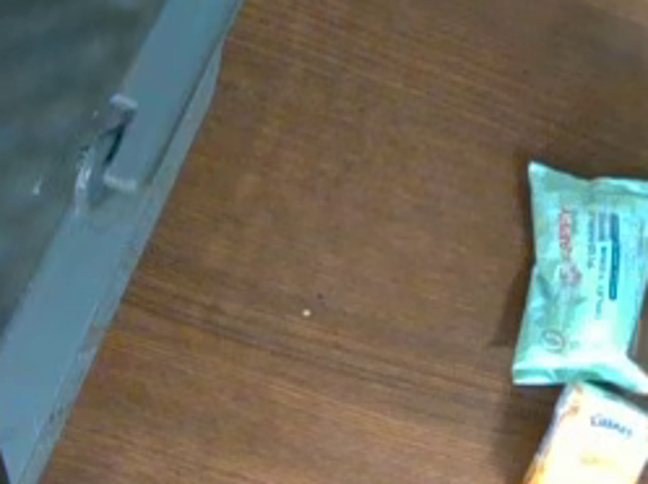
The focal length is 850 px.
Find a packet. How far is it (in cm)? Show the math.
Location: (594, 214)
Opposite edges: (585, 378), (600, 181)
Size in the image = √((600 − 585)² + (378 − 181)²) = 198 px
Physical size ≈ 11.4 cm
Distance from the camera = focal length × physical size ÷ size in the image = 850 × 11.4 ÷ 198 = 48.9 cm
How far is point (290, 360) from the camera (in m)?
0.468
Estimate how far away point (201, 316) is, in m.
0.464
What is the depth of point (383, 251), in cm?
49.0
